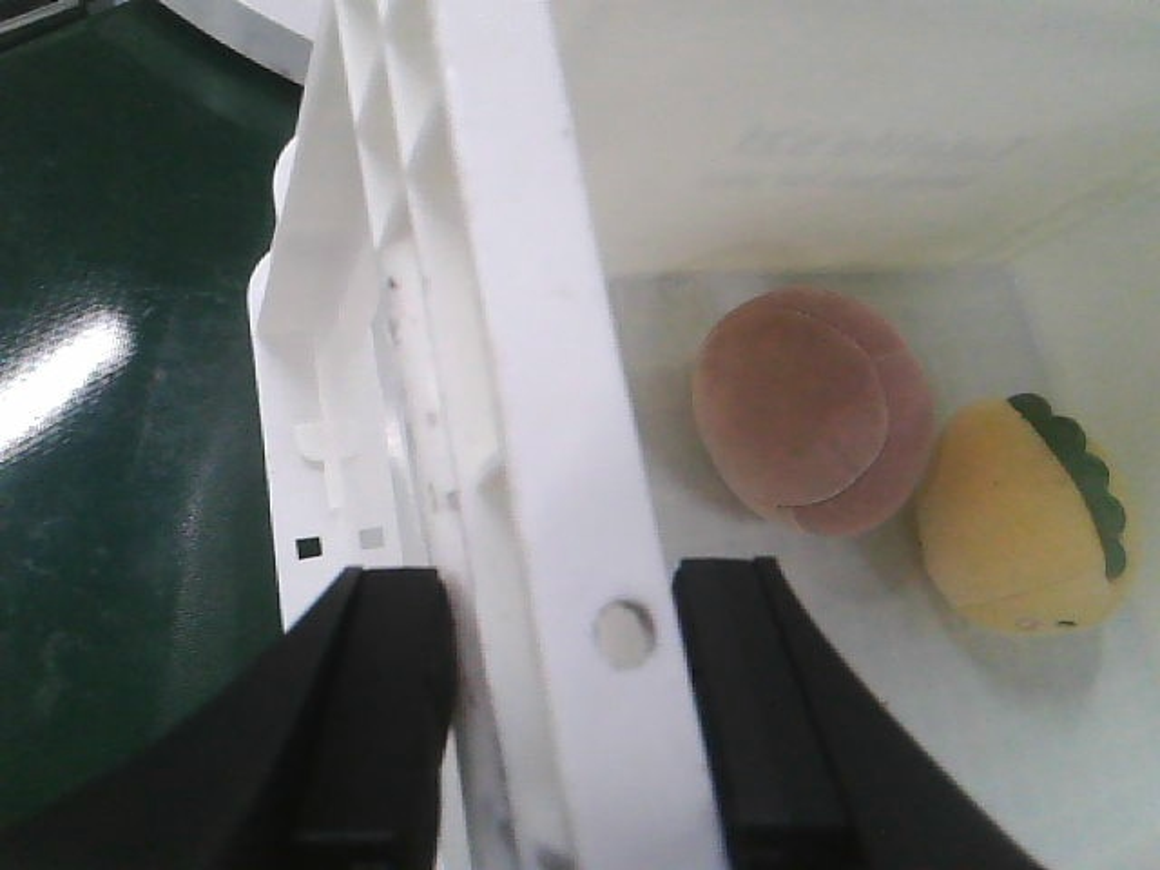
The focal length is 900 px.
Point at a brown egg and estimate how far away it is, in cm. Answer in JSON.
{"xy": [811, 394], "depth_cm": 33.4}
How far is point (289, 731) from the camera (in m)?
0.07
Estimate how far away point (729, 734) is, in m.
0.08
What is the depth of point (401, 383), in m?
0.12
